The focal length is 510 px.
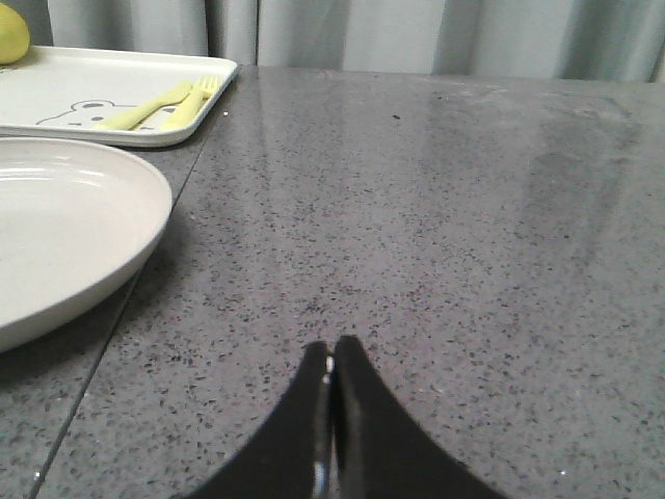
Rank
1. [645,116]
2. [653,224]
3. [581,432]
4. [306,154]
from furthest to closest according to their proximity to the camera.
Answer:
[645,116] → [306,154] → [653,224] → [581,432]

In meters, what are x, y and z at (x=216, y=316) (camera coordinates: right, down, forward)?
(-0.050, 0.035, 0.229)

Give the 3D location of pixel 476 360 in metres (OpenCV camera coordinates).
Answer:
(0.062, 0.051, 0.216)

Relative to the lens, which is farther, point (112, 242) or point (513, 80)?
point (513, 80)

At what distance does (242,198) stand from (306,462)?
27.4cm

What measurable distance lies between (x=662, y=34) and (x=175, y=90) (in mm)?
616

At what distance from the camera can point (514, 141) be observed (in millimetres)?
460

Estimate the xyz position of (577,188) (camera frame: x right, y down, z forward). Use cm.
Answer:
(18.0, -3.5, 37.6)

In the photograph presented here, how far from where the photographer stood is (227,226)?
29.9 cm

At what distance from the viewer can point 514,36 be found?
0.667 meters

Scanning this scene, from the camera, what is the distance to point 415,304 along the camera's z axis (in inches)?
9.66

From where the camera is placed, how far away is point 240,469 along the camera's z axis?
68 mm

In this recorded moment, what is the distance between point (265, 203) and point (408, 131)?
196 mm

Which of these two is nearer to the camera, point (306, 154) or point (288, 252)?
point (288, 252)

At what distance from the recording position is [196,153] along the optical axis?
1.282ft

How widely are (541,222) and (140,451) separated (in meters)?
0.264

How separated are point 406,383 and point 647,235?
0.696ft

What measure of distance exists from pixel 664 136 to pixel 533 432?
0.433 meters

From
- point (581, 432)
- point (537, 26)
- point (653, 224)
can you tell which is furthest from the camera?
point (537, 26)

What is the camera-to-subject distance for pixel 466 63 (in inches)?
27.11

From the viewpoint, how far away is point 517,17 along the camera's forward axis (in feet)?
2.147

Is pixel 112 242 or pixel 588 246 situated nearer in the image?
pixel 112 242

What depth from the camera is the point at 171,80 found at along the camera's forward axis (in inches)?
21.76
